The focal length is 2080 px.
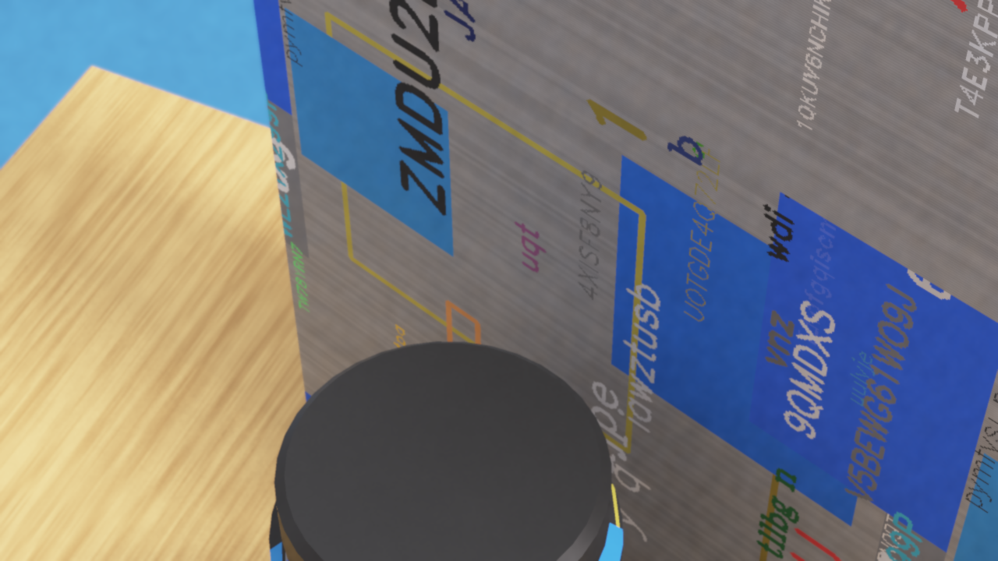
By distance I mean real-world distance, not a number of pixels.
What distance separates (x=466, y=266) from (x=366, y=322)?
56 millimetres

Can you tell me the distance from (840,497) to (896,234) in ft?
0.244

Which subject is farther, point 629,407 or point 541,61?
point 629,407

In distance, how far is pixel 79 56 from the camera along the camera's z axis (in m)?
1.933

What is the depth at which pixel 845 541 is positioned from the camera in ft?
1.310

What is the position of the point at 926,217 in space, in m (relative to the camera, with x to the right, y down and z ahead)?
(0.067, -0.010, 0.327)

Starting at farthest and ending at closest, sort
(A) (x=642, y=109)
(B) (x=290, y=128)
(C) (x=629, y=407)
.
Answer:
(B) (x=290, y=128) → (C) (x=629, y=407) → (A) (x=642, y=109)

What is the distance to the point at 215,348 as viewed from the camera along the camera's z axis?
0.580 meters

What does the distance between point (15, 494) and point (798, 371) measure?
0.253 meters

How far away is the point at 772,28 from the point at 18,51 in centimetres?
169.3

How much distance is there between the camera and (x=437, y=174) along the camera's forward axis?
424 millimetres

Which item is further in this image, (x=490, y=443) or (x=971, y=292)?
(x=490, y=443)

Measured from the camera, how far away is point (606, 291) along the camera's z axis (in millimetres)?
405

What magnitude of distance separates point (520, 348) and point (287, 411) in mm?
139

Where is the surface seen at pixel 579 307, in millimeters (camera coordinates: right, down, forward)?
(16, 5, 416)

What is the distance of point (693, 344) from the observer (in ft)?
1.296

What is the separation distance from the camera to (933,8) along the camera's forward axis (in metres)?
0.299

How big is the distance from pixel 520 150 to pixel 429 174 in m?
0.034

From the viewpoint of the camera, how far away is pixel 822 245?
1.147 ft

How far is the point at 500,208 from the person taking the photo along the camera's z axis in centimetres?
41.5

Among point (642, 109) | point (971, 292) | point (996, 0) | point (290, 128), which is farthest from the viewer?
point (290, 128)

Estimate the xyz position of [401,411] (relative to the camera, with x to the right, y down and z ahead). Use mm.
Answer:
(-18, 24, 381)
